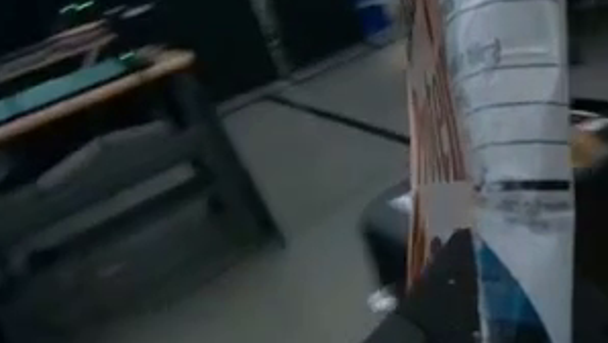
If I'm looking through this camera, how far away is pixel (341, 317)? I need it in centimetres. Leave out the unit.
198.0
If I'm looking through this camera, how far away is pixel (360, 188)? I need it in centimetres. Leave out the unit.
280.1
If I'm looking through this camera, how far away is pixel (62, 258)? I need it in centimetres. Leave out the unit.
317.2
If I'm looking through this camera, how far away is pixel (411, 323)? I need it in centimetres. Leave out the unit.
7.1
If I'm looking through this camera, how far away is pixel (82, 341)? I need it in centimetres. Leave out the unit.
242.4
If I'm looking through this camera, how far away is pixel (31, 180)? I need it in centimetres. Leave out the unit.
272.1
